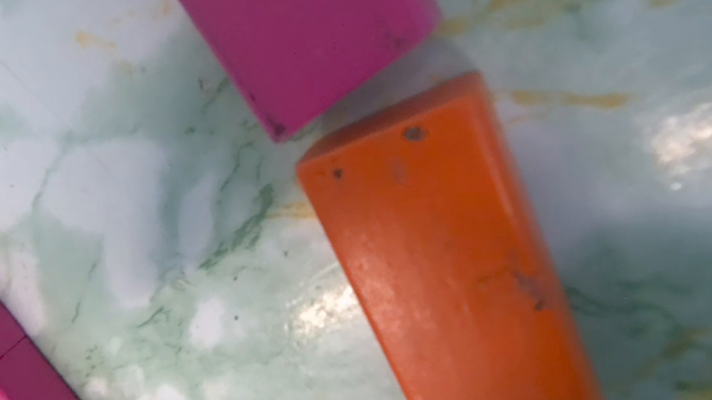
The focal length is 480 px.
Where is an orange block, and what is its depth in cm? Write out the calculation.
Pixel: (411, 181)
Opposite edges: (374, 331), (551, 265)
Span in pixels = √((551 - 374)² + (331 - 265)²) = 189 px
Real span ≈ 2.8 cm
Depth = focal length × real span / span in pixels = 480 × 2.8 / 189 = 7.1 cm
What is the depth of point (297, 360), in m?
0.109
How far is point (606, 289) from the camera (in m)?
0.080
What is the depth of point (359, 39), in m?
0.064
